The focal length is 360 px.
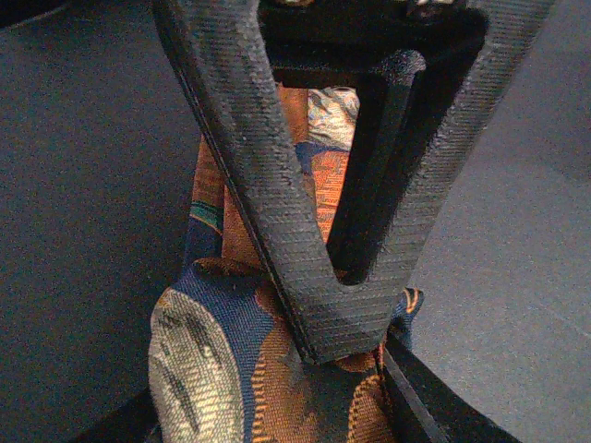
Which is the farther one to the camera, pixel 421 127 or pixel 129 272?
pixel 129 272

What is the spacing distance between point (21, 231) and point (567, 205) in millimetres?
215

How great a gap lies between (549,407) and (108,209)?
6.36 inches

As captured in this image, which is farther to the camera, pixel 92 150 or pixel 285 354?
pixel 92 150

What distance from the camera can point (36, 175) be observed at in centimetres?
13.2

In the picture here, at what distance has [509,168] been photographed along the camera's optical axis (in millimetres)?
163

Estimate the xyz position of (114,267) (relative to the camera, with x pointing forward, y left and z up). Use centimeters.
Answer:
(11.9, 6.0, -1.4)

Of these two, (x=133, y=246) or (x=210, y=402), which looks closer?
(x=210, y=402)

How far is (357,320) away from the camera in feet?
0.237

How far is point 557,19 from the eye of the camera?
9.30 inches

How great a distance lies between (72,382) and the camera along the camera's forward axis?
0.102 m

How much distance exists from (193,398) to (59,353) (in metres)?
0.068

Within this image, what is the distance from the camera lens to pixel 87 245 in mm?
122

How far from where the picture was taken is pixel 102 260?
12.0 centimetres

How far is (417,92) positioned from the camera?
0.223 feet

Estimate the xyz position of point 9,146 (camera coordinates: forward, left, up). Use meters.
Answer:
(0.137, 0.110, 0.030)

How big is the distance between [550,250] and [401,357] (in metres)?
0.106

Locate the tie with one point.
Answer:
[231,388]
